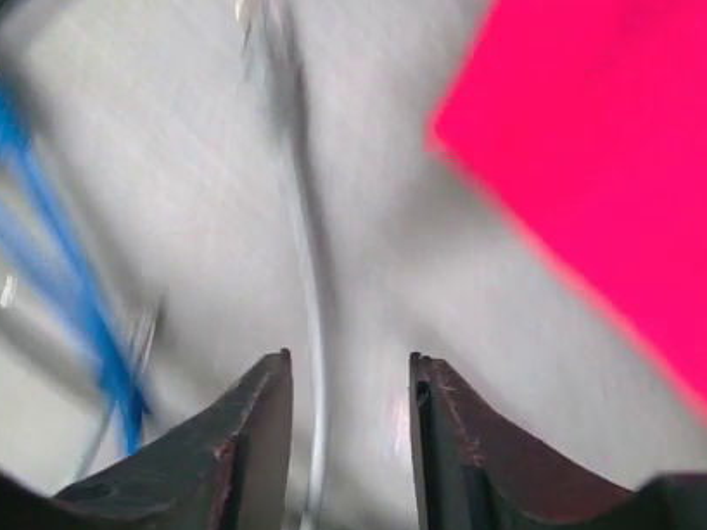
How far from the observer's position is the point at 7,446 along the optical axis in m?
0.27

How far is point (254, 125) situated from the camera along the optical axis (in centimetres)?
21.2

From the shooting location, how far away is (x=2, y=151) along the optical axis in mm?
212

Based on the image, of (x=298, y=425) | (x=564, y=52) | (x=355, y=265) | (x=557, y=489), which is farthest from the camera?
(x=298, y=425)

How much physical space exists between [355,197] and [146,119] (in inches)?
2.79

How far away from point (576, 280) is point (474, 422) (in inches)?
4.83

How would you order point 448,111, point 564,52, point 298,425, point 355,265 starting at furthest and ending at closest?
point 298,425, point 355,265, point 448,111, point 564,52

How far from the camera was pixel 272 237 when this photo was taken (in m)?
0.22

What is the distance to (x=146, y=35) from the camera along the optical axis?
0.21m

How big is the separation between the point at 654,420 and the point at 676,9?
0.13m

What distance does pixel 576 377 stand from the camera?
0.22 m

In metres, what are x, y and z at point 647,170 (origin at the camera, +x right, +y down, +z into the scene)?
(0.082, -0.026, 0.187)

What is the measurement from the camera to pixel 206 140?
216 millimetres

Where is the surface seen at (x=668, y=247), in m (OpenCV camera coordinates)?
(0.093, -0.005, 0.197)

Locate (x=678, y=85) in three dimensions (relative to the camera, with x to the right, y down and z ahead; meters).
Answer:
(0.084, -0.047, 0.175)

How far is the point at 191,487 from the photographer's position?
74mm

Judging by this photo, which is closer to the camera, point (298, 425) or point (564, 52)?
point (564, 52)

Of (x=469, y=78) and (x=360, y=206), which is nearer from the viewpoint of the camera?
(x=469, y=78)

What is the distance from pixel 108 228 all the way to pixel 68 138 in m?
0.03

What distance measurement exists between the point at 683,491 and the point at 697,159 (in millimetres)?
173

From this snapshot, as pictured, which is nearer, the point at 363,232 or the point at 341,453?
the point at 363,232

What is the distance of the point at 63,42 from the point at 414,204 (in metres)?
0.12

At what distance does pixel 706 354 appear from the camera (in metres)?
0.21
